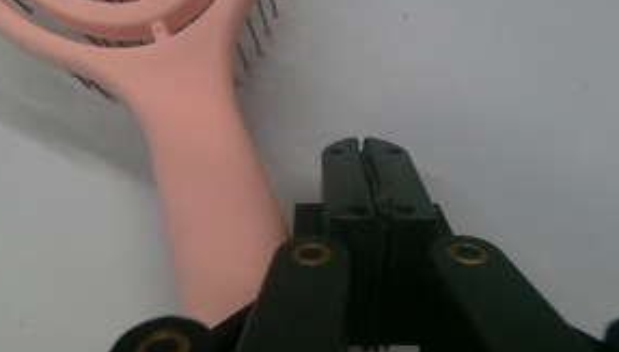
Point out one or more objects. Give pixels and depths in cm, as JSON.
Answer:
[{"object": "brush handle", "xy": [208, 180], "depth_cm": 9.4}]

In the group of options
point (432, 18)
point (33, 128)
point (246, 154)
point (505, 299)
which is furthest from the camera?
point (432, 18)

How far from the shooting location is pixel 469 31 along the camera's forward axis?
0.455 feet

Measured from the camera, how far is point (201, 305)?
0.076 metres

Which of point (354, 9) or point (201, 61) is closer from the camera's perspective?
point (201, 61)

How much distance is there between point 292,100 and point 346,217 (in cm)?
5.9

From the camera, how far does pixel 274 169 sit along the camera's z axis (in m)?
0.120

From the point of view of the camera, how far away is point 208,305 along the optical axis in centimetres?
7.6

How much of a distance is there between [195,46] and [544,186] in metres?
0.094

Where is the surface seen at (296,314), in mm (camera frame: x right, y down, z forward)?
(-2, 17, 59)

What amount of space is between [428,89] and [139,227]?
0.277 ft

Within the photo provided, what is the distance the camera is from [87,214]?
11.3 cm

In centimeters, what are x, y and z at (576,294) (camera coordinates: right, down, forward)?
(6.4, 2.8, 11.3)

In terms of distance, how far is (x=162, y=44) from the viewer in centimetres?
9.9

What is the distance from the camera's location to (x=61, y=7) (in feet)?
0.318

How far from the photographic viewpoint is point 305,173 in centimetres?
11.9

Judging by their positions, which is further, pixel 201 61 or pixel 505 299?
pixel 201 61

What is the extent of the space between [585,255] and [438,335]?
68mm
